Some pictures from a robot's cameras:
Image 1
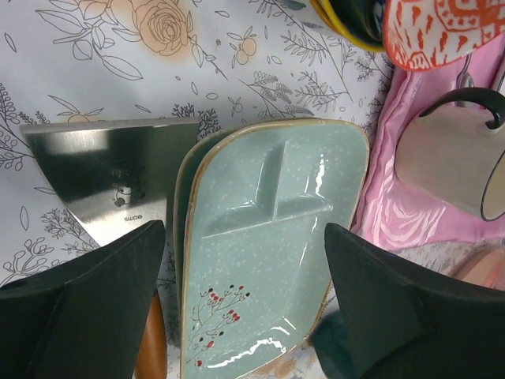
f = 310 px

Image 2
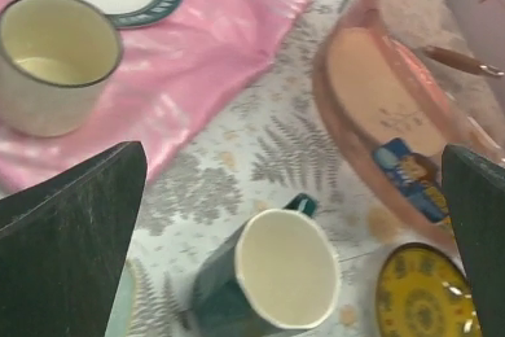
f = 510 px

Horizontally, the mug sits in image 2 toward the left.
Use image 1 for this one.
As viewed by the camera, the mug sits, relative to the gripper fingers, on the right.
